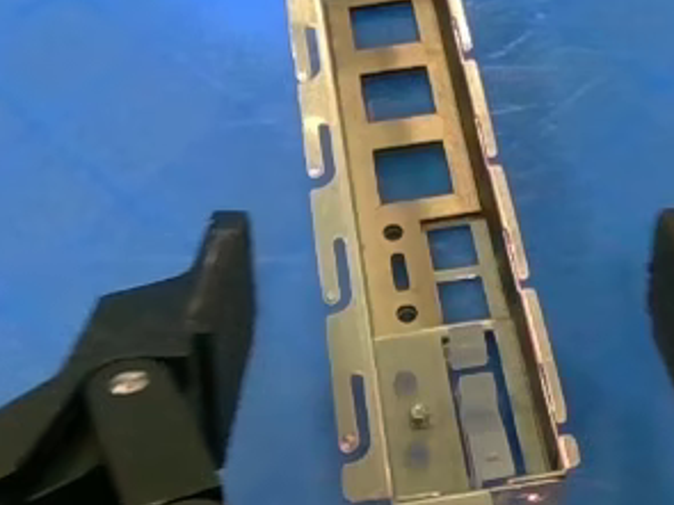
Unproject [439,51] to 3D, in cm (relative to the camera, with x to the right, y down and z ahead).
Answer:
(2.2, -4.3, 20.9)

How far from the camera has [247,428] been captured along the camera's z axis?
0.605 feet

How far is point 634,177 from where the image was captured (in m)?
0.20

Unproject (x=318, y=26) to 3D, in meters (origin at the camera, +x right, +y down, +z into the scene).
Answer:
(-0.003, -0.046, 0.202)

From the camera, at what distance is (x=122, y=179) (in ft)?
0.70

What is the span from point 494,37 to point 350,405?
0.320 feet

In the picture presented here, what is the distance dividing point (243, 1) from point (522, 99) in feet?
0.23

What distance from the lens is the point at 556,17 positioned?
0.742 feet

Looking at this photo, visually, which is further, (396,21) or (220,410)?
(396,21)

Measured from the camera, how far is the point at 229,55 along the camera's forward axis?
0.23 m

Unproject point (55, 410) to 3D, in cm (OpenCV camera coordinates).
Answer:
(-3.2, 1.8, 11.8)

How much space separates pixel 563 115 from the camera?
0.21m

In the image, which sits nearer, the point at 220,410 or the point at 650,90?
the point at 220,410

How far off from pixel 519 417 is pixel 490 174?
0.04 metres

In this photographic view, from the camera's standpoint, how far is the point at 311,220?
0.611ft

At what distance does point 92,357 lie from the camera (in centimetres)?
12.8

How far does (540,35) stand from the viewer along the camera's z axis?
224 mm

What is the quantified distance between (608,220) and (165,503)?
0.13m

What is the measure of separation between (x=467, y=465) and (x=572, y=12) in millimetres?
114

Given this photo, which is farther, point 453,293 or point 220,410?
point 453,293

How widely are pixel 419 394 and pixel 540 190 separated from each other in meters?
0.06
